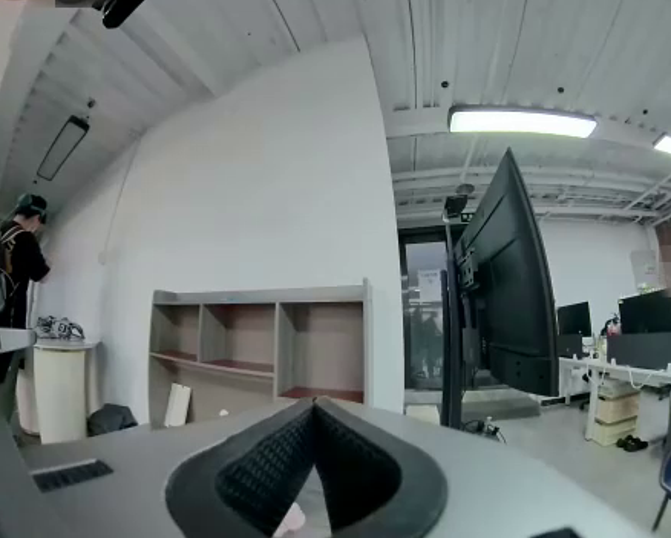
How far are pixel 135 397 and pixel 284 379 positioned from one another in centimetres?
100.9

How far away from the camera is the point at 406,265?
11.418ft

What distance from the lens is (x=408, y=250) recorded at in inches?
138.65

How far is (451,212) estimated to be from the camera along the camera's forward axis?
1188 millimetres

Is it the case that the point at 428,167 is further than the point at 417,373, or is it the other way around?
the point at 417,373

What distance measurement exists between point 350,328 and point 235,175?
34.28 inches

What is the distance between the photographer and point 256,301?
2.184ft

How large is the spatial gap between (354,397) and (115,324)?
4.775 feet

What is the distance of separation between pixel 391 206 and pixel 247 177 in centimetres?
65.4

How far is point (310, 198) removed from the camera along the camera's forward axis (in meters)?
0.859

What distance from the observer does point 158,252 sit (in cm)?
103.7

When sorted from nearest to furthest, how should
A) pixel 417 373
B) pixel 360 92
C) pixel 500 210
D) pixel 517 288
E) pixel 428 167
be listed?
pixel 517 288
pixel 500 210
pixel 360 92
pixel 428 167
pixel 417 373

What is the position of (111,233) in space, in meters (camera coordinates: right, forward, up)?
(-1.655, 1.270, 0.289)

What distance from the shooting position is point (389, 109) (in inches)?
68.50

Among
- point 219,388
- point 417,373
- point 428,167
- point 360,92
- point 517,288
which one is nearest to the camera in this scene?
point 517,288

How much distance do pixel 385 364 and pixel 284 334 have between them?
1.037 feet

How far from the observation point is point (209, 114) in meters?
1.241

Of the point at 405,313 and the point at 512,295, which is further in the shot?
the point at 405,313

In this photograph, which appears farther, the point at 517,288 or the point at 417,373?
the point at 417,373

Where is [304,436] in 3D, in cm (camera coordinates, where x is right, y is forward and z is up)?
(-1.4, 9.1, -7.7)

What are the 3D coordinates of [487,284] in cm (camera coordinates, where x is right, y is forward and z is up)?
(61.2, 84.4, -5.5)

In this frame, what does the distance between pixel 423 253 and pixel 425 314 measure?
927 mm

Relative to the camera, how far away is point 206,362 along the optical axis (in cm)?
67.8
